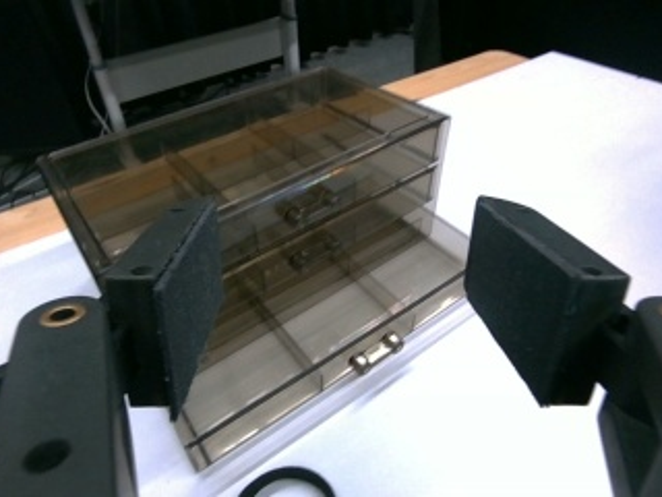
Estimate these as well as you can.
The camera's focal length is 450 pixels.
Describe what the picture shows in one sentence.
A gripper with two dark pads is in front of a transparent, smoky-brown drawer organizer with its lower drawer pulled out, standing on a white-covered table.
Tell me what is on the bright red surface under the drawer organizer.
The surface under the organizer is mostly white, not bright red, and a black ring-shaped object is partly visible on it.
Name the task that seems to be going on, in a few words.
Opening or closing a drawer
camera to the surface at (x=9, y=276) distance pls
It's 34.4 centimetres away.
